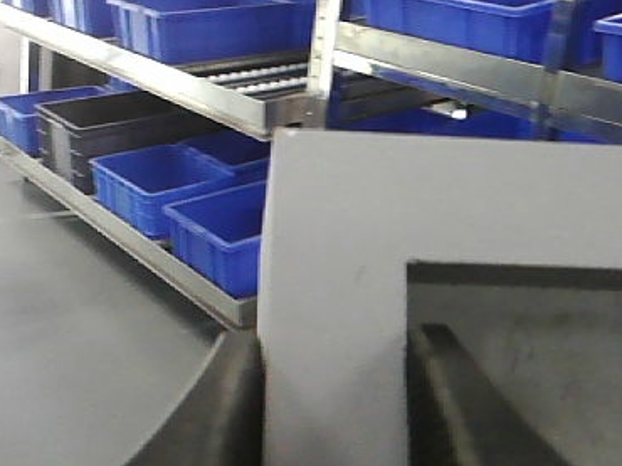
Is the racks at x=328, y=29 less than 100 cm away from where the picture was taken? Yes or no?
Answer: no
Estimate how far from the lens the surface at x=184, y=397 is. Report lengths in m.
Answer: Somewhere near 0.104 m.
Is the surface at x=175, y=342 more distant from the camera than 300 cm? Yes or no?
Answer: no
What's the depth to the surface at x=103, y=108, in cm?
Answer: Approximately 300.2 cm.
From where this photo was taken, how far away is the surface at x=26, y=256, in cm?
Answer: The camera is 283.9 cm from the surface at x=26, y=256.
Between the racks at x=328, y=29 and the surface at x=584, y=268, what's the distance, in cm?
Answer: I get 188.5 cm.
